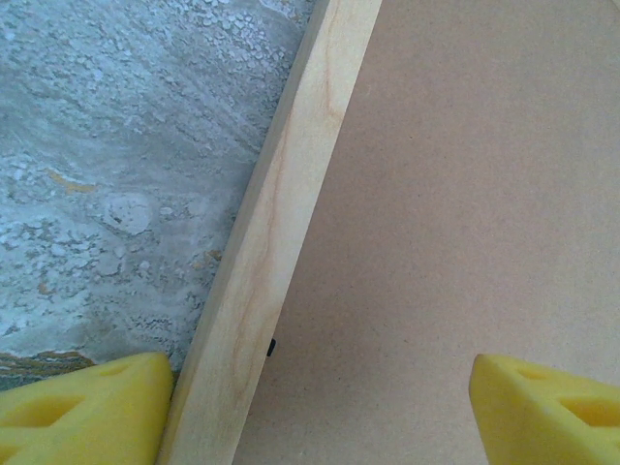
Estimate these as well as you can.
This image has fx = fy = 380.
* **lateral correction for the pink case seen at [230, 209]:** not found
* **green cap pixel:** not in the image
